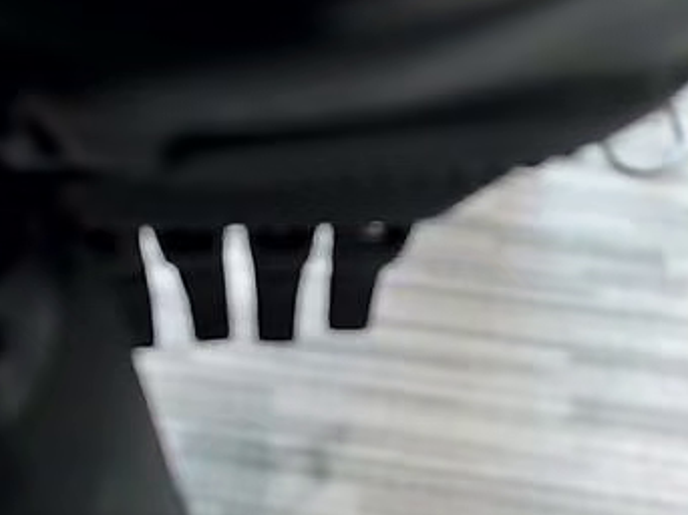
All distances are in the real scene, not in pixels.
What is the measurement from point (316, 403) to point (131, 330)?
0.60 metres

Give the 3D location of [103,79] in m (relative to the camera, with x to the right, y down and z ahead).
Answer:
(-0.020, -0.014, 0.050)

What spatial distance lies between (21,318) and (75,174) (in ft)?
0.06

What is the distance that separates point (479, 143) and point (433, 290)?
2.329ft

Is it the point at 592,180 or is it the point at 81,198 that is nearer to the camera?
the point at 81,198

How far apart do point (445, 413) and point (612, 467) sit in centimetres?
17.7

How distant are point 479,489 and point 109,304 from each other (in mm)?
618

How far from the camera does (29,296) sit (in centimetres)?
6.3

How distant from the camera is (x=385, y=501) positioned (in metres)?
0.60

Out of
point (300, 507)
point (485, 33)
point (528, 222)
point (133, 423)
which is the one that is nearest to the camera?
point (485, 33)

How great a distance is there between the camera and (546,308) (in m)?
0.76

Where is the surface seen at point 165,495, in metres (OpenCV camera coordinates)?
(-0.026, 0.035, 0.083)

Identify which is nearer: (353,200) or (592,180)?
(353,200)

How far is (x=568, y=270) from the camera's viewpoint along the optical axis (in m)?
0.80

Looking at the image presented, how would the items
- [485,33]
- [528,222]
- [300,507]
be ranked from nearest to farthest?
1. [485,33]
2. [300,507]
3. [528,222]

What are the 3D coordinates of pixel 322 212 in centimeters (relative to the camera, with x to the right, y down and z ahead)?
(-0.3, -0.5, 7.0)

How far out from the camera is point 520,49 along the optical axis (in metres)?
0.05

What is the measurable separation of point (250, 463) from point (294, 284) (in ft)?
1.81

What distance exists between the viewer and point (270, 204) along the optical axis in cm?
6.8

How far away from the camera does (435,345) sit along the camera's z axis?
2.353 feet

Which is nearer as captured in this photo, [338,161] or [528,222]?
[338,161]

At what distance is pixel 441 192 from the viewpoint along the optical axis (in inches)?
2.76

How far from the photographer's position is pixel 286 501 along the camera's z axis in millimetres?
596
